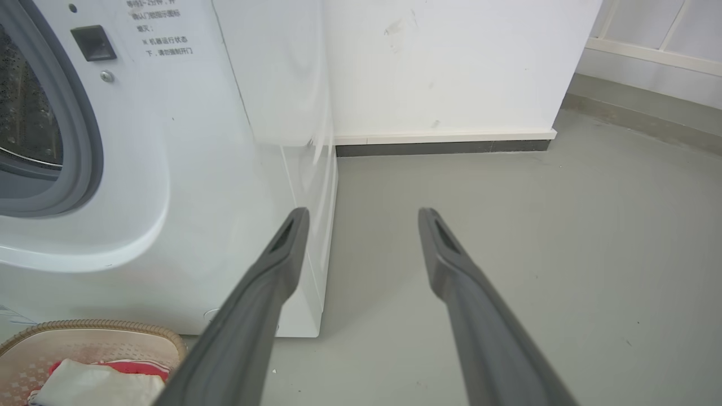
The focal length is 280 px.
(1) Kindly provide the distance between the pale ledge near (440, 136) and point (450, 252).
1) 0.826 metres
2) 0.285 metres
3) 0.485 metres
4) 0.167 metres
Solution: 1)
(2) What depth would a depth sensor at the camera report for the pale ledge near (440, 136)?
1) 0.186 metres
2) 0.400 metres
3) 0.858 metres
4) 1.840 metres
Solution: 3)
(3) am i right that point (302, 30) is further from camera than point (582, 334)
1) Yes
2) No
Solution: 2)
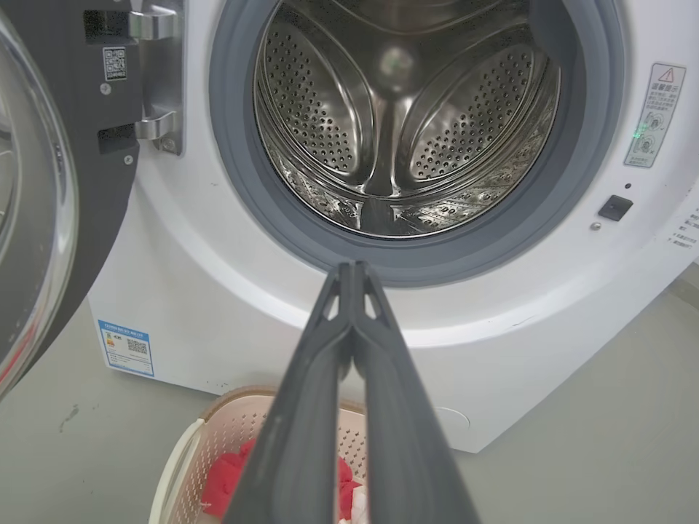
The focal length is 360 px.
(4) Kindly provide the distance between point (133, 90) and point (686, 113).
1) 0.915 metres
2) 1.965 metres
3) 4.223 metres
4) 0.426 metres
Solution: 4)
(5) What depth would a depth sensor at the camera report for point (414, 126)?
1) 1.859 metres
2) 0.670 metres
3) 1.116 metres
4) 3.095 metres
Solution: 2)
(6) am i right that point (686, 113) is further from camera than point (578, 258)
1) Yes
2) No
Solution: 2)
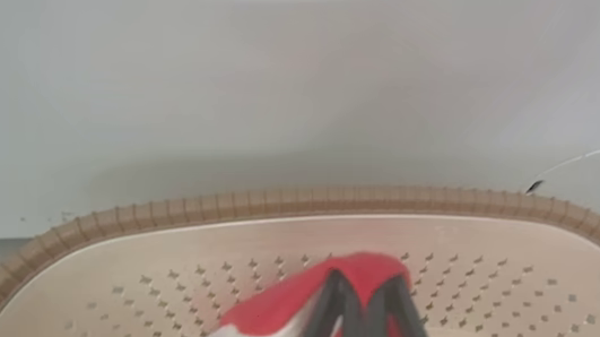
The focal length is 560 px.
(7) Kindly provide the distance between the basket near (335, 204) and point (248, 104).
1) 0.109 metres
2) 0.056 metres
Solution: 2)
(8) What depth would a depth sensor at the camera report for point (67, 45)?
1) 0.419 metres
2) 0.209 metres
Solution: 2)
(9) am i right that the basket near (335, 204) is further from camera than point (177, 7)
1) No
2) Yes
Solution: 2)
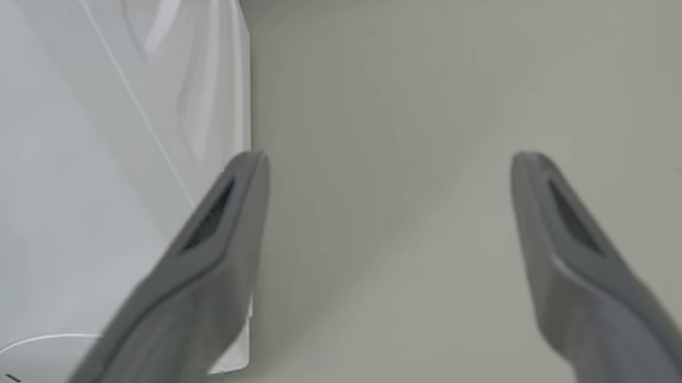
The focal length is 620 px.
(10) Kindly provide the distance between point (99, 193) and point (499, 5).
1) 0.212 metres
2) 0.442 metres
3) 0.637 metres
4) 0.306 metres
Solution: 3)
(11) What depth would a depth sensor at the camera report for point (99, 193)?
1) 0.693 metres
2) 0.333 metres
Solution: 2)
(12) am i right that point (469, 9) is further from camera than point (166, 176)
1) Yes
2) No
Solution: 1)
